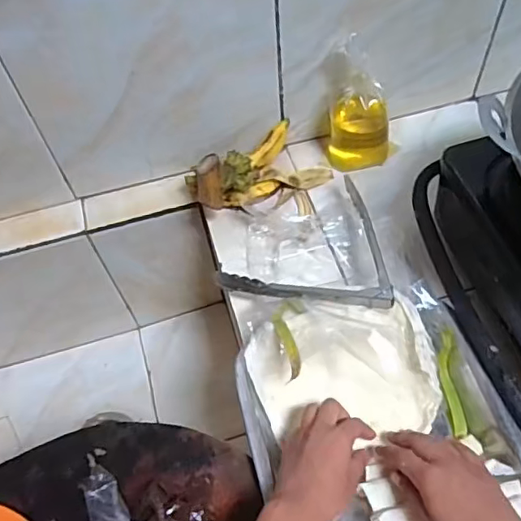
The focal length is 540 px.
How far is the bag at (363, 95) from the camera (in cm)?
69.7
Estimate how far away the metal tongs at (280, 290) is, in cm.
61.0
